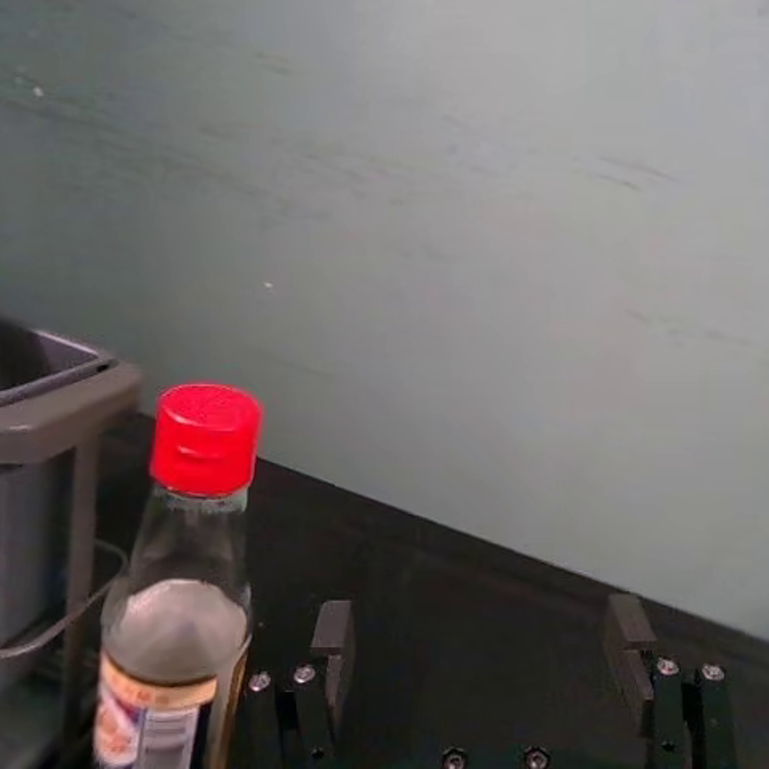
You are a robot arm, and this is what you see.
the red cap width (real) = 2.6 centimeters
the red cap depth estimate = 16.7 centimeters
